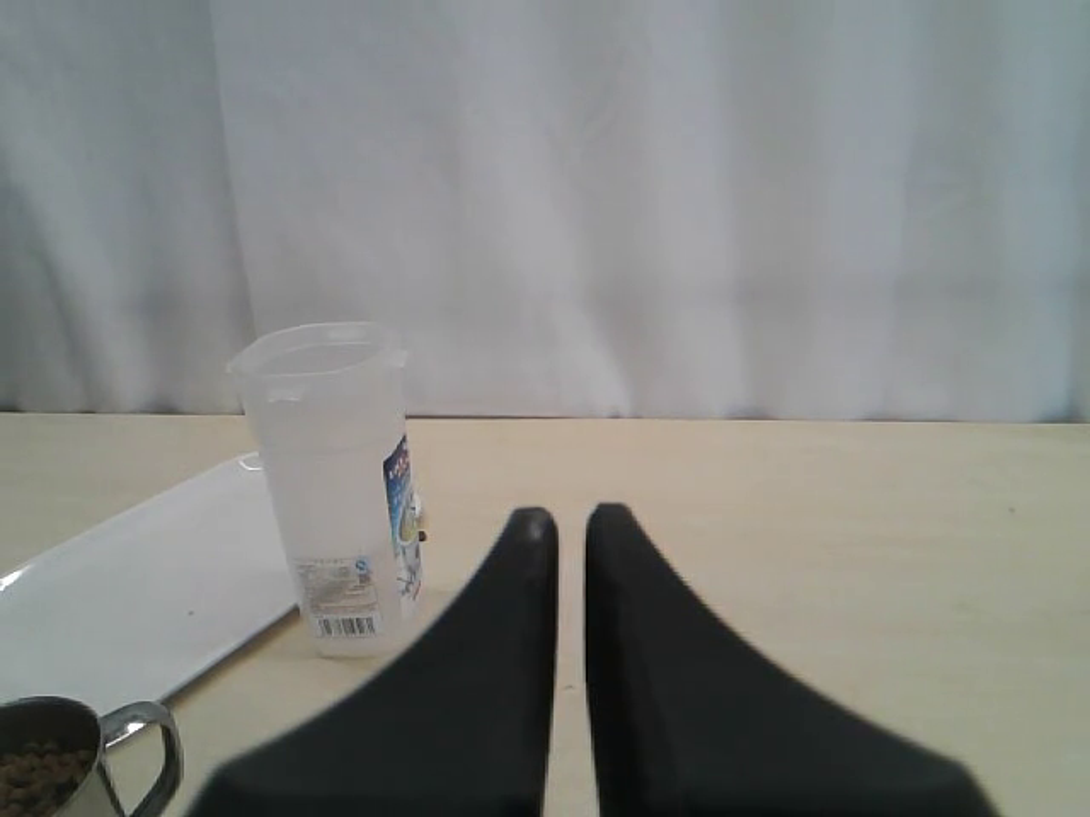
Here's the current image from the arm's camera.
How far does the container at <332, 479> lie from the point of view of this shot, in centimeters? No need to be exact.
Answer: The container at <332, 479> appears at a camera distance of 40 cm.
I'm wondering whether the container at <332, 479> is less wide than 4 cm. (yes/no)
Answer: no
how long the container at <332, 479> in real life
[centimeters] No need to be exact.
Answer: At full length, the container at <332, 479> measures close to 17 cm.
